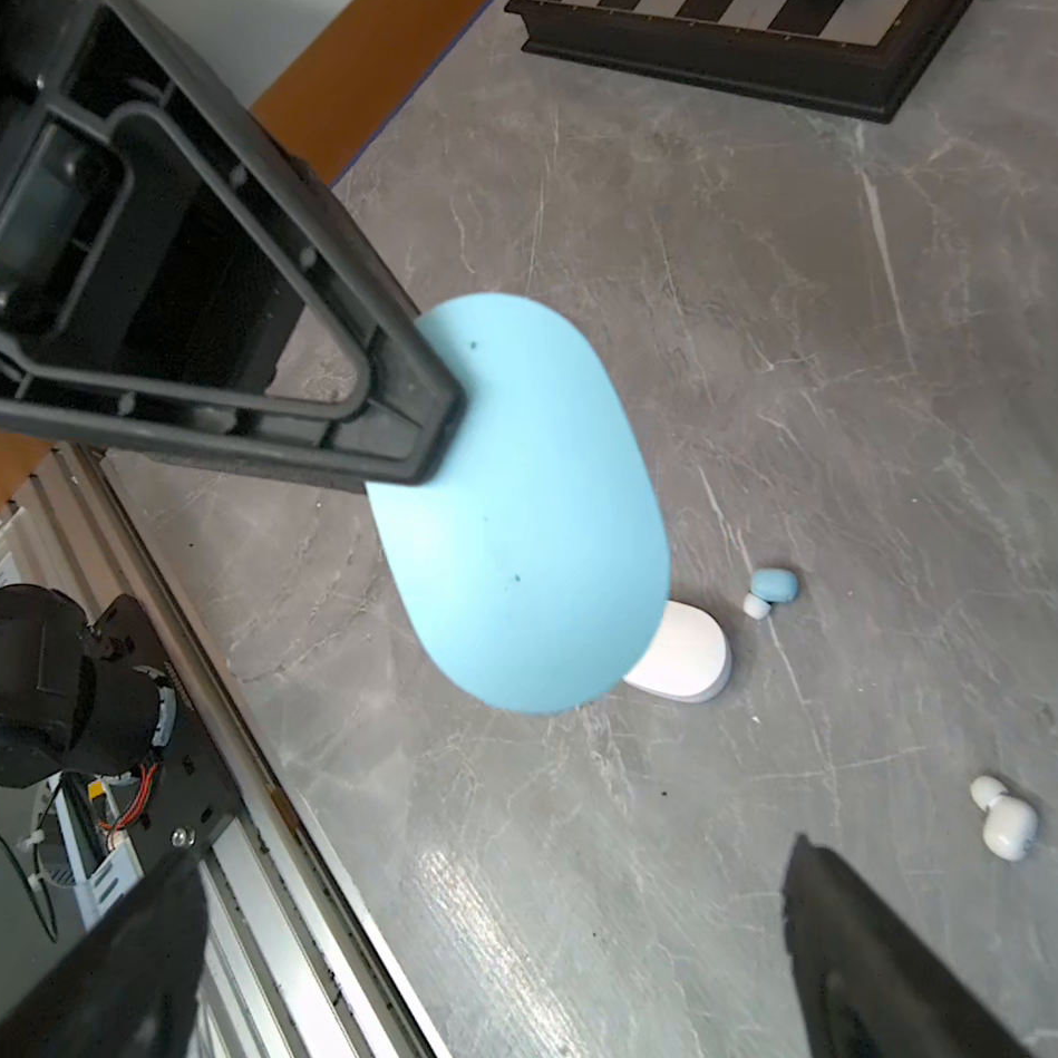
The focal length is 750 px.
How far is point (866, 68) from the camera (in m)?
0.431
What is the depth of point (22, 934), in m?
0.477
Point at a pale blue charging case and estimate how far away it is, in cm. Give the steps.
Pixel: (532, 541)
Edges: (443, 304), (583, 702)
Size in pixels = √((583 − 443)² + (702 − 304)²) = 422 px
Physical size ≈ 5.7 cm
Depth = focal length × physical size / size in pixels = 750 × 5.7 / 422 = 10.1 cm
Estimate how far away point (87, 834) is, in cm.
47.9
